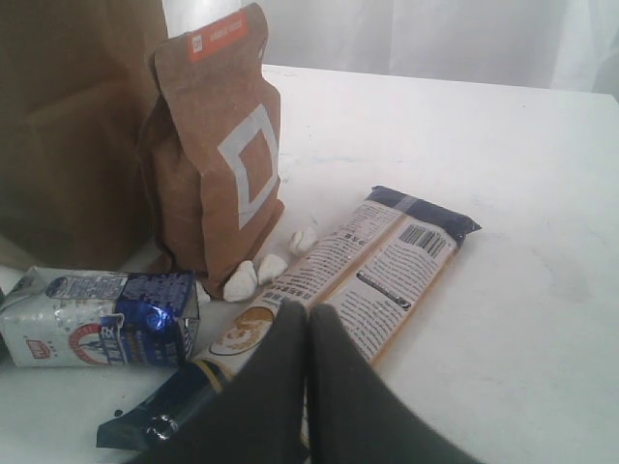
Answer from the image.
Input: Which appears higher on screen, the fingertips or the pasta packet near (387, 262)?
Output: the pasta packet near (387, 262)
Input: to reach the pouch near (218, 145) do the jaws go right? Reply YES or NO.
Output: NO
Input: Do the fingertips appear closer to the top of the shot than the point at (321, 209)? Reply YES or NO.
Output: NO
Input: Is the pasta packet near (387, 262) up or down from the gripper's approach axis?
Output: down
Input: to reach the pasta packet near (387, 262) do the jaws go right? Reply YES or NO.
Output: YES
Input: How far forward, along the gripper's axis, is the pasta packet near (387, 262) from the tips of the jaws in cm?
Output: 21.5cm
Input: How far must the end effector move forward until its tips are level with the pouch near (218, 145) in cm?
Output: 19.2cm
